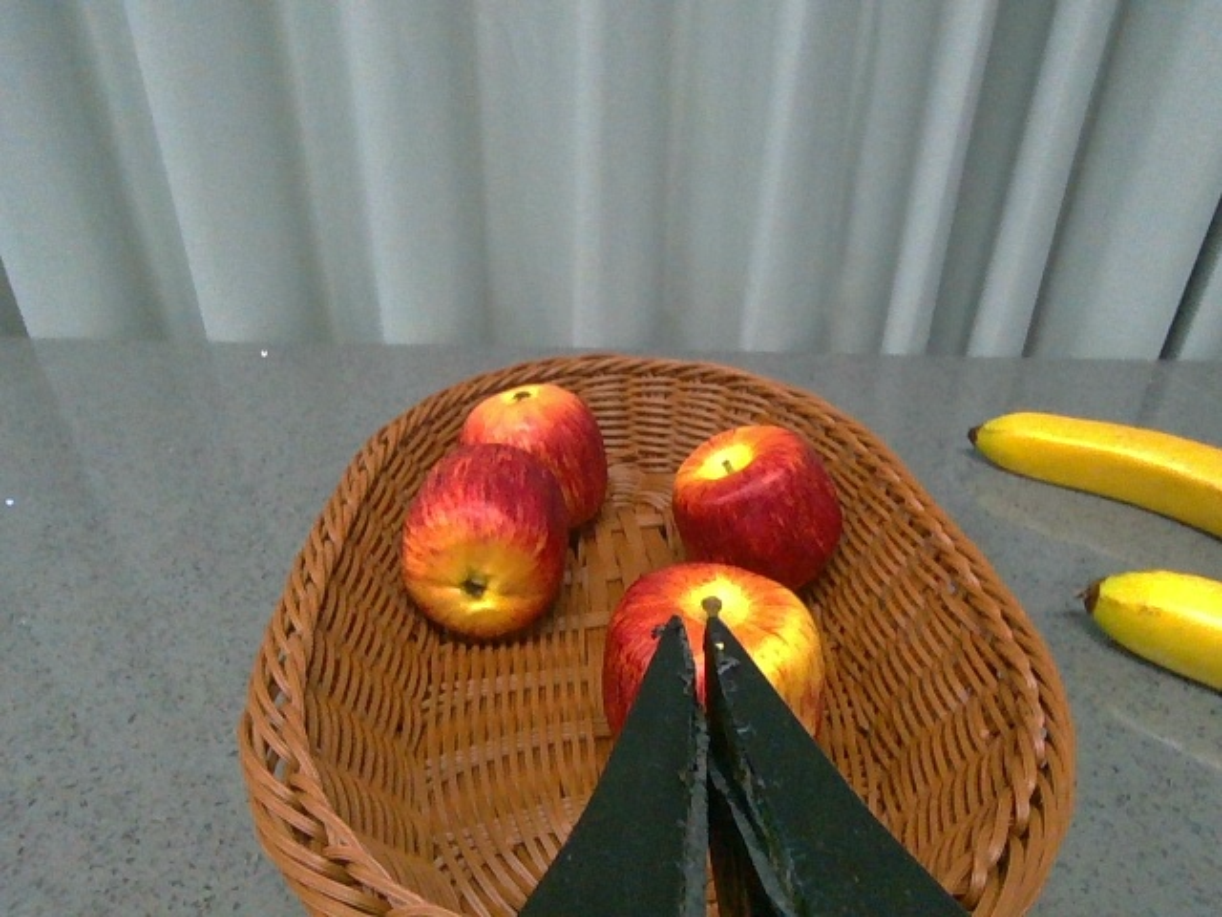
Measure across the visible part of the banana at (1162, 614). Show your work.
Actual span ≈ 3.8 cm
Edge pixels: (1145, 658), (1180, 573)
Span in pixels = sqrt((1180 - 1145)^2 + (658 - 573)^2) = 92 px
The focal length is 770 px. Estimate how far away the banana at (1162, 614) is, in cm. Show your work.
Distance = focal length * actual span / span in pixels = 770 * 3.8 / 92 = 31.8 cm
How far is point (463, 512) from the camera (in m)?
0.278
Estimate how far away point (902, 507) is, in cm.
30.8
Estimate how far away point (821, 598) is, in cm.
33.0
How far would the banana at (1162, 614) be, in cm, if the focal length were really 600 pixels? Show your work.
Distance = focal length * actual span / span in pixels = 600 * 3.8 / 92 = 24.8 cm
